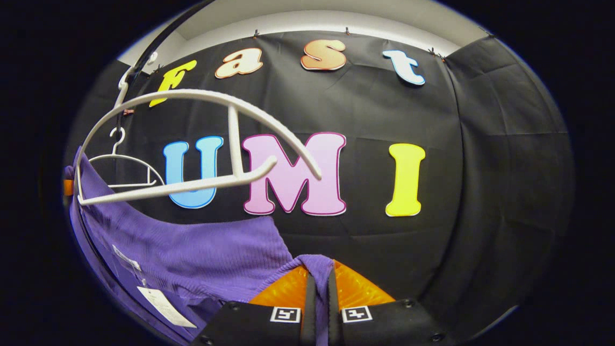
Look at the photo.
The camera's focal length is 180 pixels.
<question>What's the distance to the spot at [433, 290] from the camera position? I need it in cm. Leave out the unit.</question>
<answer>49.6</answer>
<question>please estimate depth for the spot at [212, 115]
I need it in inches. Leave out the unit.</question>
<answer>21.9</answer>
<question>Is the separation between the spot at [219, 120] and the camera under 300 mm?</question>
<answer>No</answer>
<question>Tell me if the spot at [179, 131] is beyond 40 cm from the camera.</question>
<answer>Yes</answer>
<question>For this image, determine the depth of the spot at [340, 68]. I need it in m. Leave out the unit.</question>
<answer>0.561</answer>
